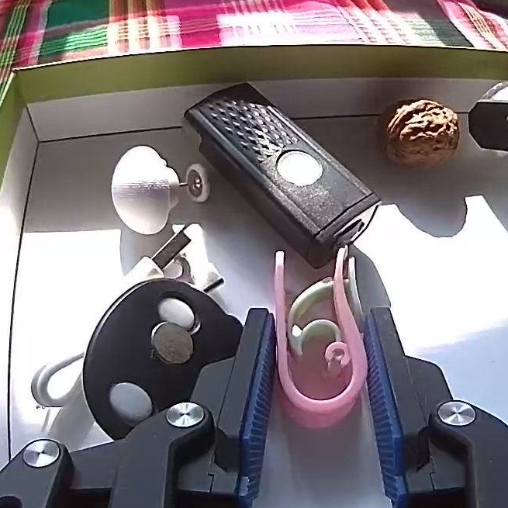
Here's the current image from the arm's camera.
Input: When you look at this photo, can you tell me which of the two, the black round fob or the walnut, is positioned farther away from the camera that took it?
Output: The walnut is farther.
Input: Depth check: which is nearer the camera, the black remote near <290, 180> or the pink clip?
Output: The pink clip, it seems.
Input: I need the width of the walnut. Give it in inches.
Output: Around 1.1 inches across.
